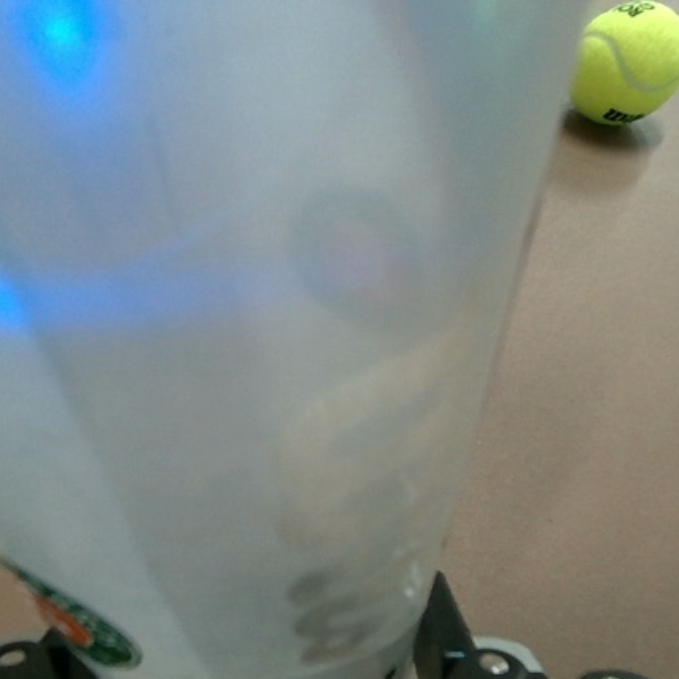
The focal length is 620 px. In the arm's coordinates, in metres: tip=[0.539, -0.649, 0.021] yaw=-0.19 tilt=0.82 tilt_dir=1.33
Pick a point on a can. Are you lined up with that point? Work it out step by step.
Can: pixel (226, 364)
Spot straight below the gripper: (272, 651)
Gap right in the image ≈ -0.002 m
Gap up in the image ≈ -0.023 m (measured in the arm's xy plane; from this camera angle, the point appears above the landing spot)
Image right, in the arm's axes = (cos(yaw), sin(yaw)) = (cos(-0.19), sin(-0.19)) = (0.982, -0.189)
Image up, in the arm's axes = (-sin(yaw), cos(yaw)) = (0.189, 0.982)
Move = gap right × image right + gap up × image up = -0.002 × (0.982, -0.189) + (-0.023) × (0.189, 0.982) = (-0.006, -0.022) m
New position = tip + move = (0.539, -0.649) + (-0.006, -0.022) = (0.533, -0.671) m
Distance to move = √((-0.006)² + (-0.022)²) = 0.023 m
Lined up (within 0.02 m)? 0.023 ≥ 0.02, so no
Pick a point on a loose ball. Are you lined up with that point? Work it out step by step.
Loose ball: pixel (632, 61)
Spot straight below the gripper: (272, 651)
Gap right in the image ≈ 0.198 m
Gap up in the image ≈ 0.310 m
Image right, in the arm's axes = (cos(yaw), sin(yaw)) = (cos(-0.19), sin(-0.19)) = (0.982, -0.189)
Image up, in the arm's axes = (-sin(yaw), cos(yaw)) = (0.189, 0.982)
Move = gap right × image right + gap up × image up = 0.198 × (0.982, -0.189) + 0.310 × (0.189, 0.982) = (0.253, 0.267) m
New position = tip + move = (0.539, -0.649) + (0.253, 0.267) = (0.792, -0.382) m
Distance to move = √(0.253² + 0.267²) = 0.368 m
Lined up (within 0.02 m)? 0.368 ≥ 0.02, so no
